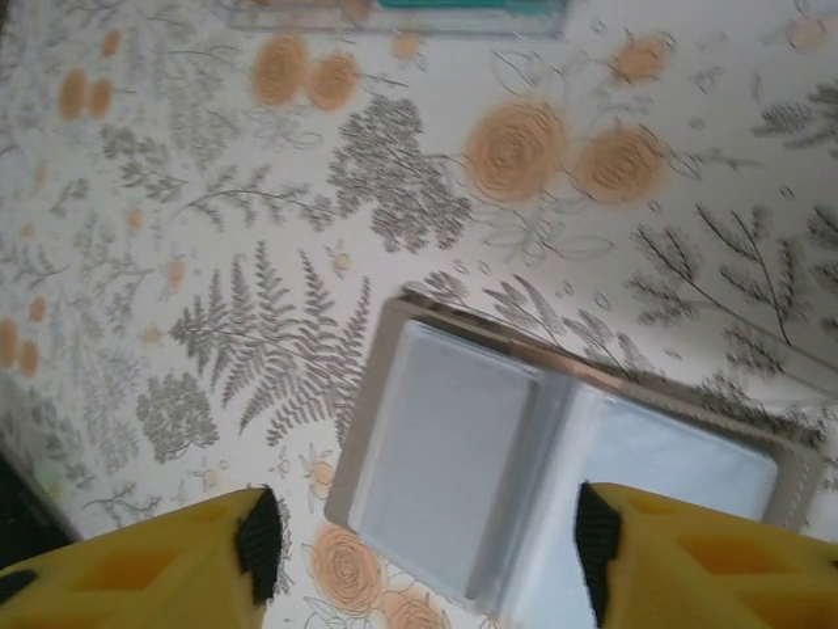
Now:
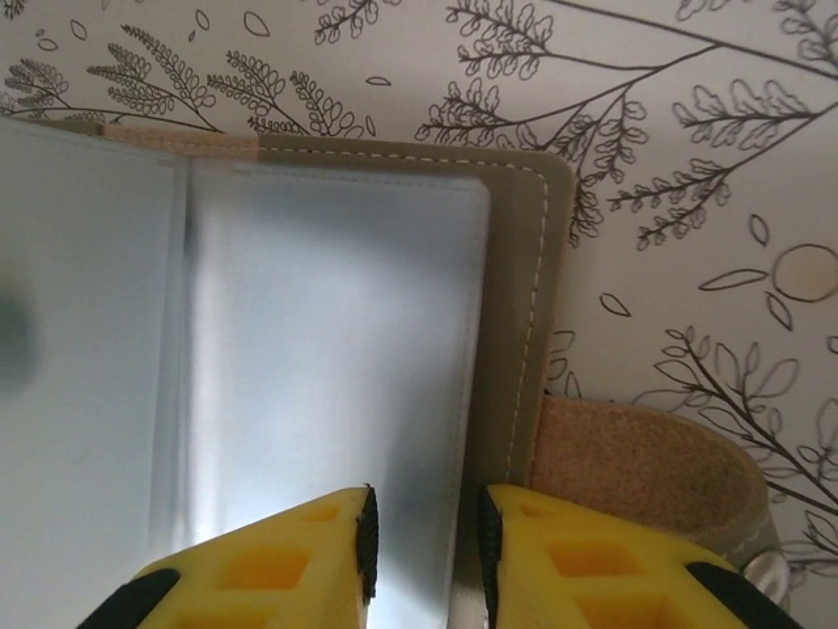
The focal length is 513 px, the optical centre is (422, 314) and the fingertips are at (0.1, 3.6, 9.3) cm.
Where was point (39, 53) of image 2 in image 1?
[454, 272]
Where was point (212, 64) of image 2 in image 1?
[568, 313]
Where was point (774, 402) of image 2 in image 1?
out of view
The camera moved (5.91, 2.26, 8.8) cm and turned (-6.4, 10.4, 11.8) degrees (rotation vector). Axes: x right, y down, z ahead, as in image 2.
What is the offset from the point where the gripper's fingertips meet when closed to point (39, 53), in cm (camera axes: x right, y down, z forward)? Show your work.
In image 1: (454, 272)
Lens distortion: small
Corrected for the turn = (454, 272) rotated by (6.4, -10.4, -11.8) degrees = (345, 217)
Shift in x = 345 - 39 = 306 px
Pixels from centre = 345 - 422 = -77 px
Depth = (focal length * move right - pixels from centre * move ahead) / shift = (513 * 5.91 - (-77) * 8.8) / 306 = (3031.83 - (-677.6)) / 306 = 3709.43 / 306 = 12.1 cm
Right of the camera ~ -9.2 cm
Down from the camera ~ -6.2 cm
From the fingertips = (right, down, depth) - fingertips = (-9.2, -6.2, 12.1) - (0.1, 3.6, 9.3) = (-9.3, -9.8, 2.8) cm
If I closed now, would that point be between the fingertips? no
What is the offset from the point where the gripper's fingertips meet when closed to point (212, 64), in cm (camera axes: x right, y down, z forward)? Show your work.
In image 1: (568, 313)
Lens distortion: small
Corrected for the turn = (568, 313) rotated by (6.4, -10.4, -11.8) degrees = (464, 237)
Shift in x = 464 - 212 = 252 px
Pixels from centre = 464 - 422 = 42 px
Depth = (focal length * move right - pixels from centre * move ahead) / shift = (513 * 5.91 - 42 * 8.8) / 252 = (3031.83 - 369.6) / 252 = 2662.23 / 252 = 10.6 cm
Right of the camera = (x - centre x) * depth / focal length = (212 - 422) * 10.6 / 513 = -4.3 cm
Down from the camera = (y - centre y) * depth / focal length = (64 - 314) * 10.6 / 513 = -5.2 cm
From the fingertips = (right, down, depth) - fingertips = (-4.3, -5.2, 10.6) - (0.1, 3.6, 9.3) = (-4.4, -8.8, 1.3) cm
If I closed now, would that point be between the fingertips? no
